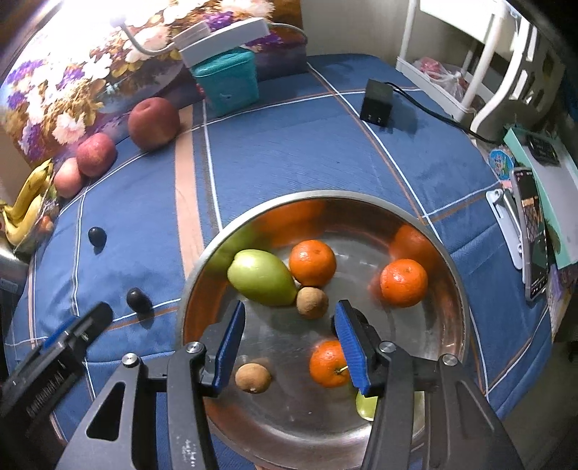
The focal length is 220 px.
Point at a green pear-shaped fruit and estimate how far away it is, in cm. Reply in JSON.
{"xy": [262, 277], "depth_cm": 15.2}
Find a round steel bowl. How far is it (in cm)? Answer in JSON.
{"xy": [455, 289], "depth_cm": 14.0}
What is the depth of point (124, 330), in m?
0.175
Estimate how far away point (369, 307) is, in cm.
17.2
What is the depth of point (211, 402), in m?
0.132
